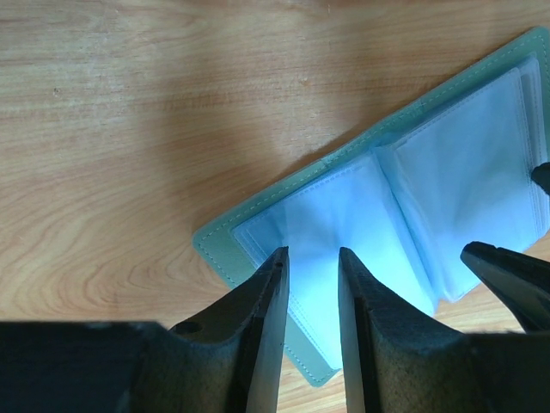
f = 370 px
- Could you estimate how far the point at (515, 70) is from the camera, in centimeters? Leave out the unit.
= 13.0
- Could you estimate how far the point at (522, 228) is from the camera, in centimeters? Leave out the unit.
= 16.4
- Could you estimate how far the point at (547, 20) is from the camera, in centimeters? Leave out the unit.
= 13.4
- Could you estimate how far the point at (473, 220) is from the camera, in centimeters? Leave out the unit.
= 15.3
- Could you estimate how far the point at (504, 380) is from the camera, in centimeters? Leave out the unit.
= 2.8
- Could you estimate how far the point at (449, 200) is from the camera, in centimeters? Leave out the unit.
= 14.6
